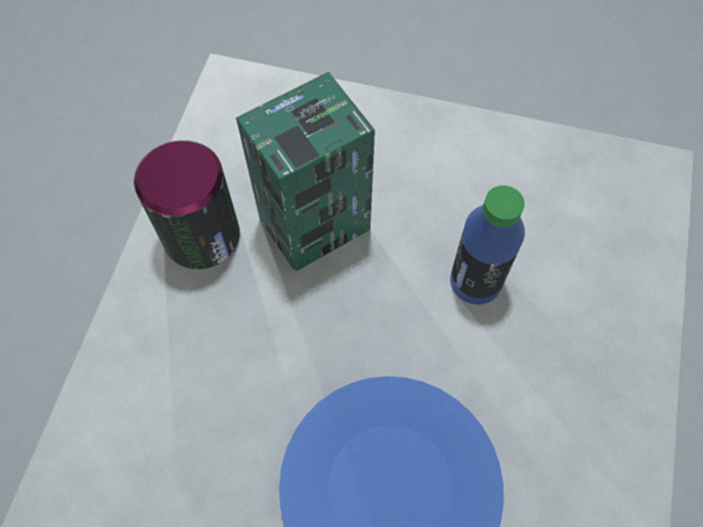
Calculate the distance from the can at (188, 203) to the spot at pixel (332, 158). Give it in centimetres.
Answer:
12.6 centimetres
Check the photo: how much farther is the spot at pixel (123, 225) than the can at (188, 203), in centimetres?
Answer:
89.1 centimetres
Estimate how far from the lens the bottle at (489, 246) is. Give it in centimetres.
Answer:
57.3 centimetres
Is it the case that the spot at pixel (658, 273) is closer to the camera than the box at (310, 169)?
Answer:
nope
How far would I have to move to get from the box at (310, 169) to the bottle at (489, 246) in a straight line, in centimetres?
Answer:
15.3 centimetres
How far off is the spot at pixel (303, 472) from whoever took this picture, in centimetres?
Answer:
59.0 centimetres
